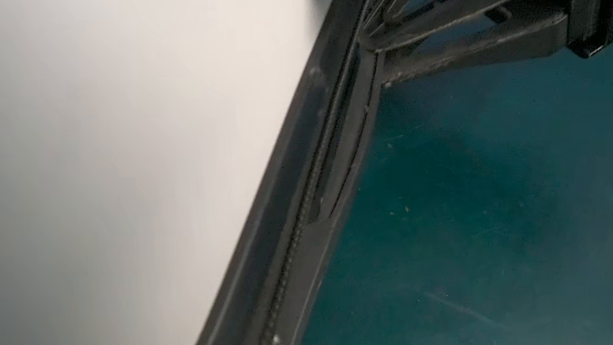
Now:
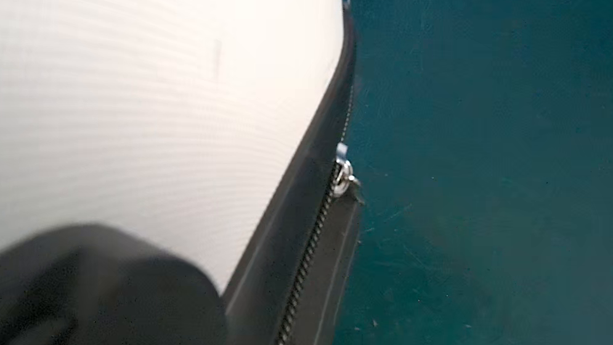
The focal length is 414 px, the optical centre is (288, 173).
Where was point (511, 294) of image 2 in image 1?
[518, 189]
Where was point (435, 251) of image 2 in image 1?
[455, 155]
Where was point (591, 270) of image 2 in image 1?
[582, 172]
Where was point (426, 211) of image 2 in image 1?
[447, 124]
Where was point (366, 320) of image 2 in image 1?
[399, 206]
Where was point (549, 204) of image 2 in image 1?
[549, 121]
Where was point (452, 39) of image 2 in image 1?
out of view
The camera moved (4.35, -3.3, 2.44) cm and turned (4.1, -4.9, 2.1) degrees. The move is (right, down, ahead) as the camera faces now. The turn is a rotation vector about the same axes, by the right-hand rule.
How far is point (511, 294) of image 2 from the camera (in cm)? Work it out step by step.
Match in image 1: (518, 189)
Lens distortion: small, but non-square pixels can throw off triangulation
Estimated depth ≈ 19.0 cm
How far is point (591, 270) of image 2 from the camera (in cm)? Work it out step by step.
Match in image 1: (582, 172)
Lens distortion: small, but non-square pixels can throw off triangulation
Estimated depth ≈ 19.2 cm
